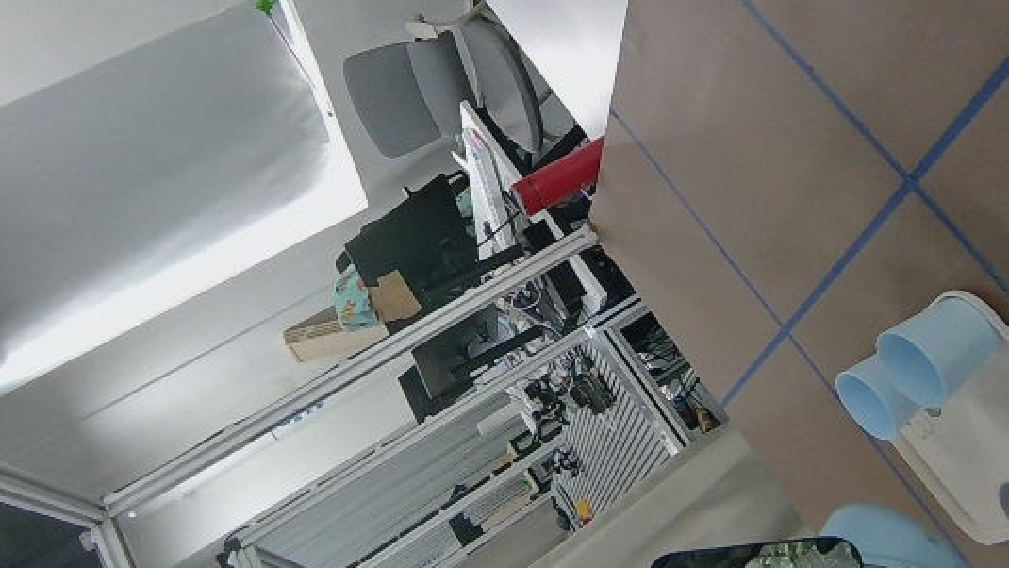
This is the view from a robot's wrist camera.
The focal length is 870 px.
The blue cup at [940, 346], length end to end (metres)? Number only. 0.096
